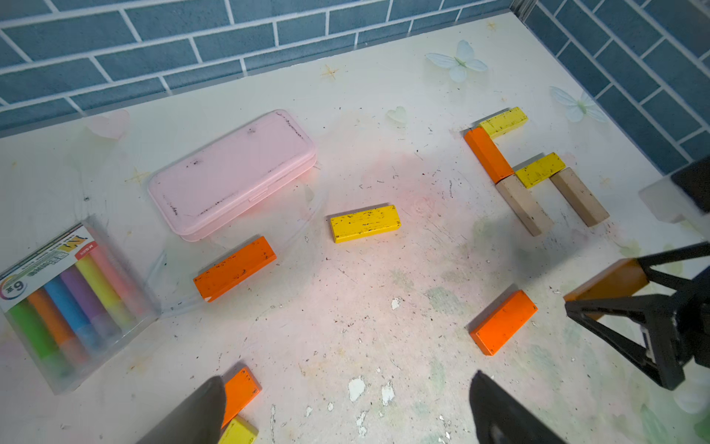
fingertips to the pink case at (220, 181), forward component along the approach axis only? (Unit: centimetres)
Approx. 23.5 cm

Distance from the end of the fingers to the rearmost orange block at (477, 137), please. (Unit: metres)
Approx. 0.402 m

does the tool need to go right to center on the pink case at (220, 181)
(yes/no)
No

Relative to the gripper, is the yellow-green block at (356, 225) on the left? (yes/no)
No

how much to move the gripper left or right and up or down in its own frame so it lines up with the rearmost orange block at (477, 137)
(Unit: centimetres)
Right by 20.1 cm, up by 4.1 cm

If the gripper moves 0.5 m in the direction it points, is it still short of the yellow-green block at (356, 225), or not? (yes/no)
No

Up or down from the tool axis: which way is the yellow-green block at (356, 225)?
Down

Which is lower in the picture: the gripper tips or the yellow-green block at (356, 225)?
The gripper tips

